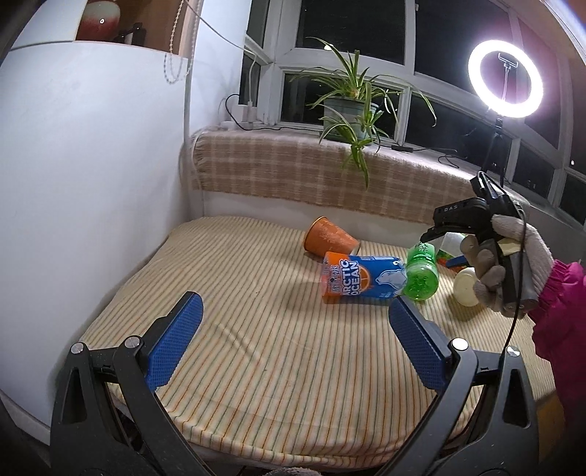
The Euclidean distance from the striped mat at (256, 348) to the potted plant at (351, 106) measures 532 millimetres.
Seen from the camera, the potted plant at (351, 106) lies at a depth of 473 millimetres.
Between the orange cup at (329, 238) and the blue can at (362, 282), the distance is 105 millimetres.
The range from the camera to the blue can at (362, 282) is 292 millimetres.
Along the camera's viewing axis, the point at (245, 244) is 425 millimetres out.
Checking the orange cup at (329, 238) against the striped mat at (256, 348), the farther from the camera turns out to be the orange cup.
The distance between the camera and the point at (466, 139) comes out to 967 millimetres.
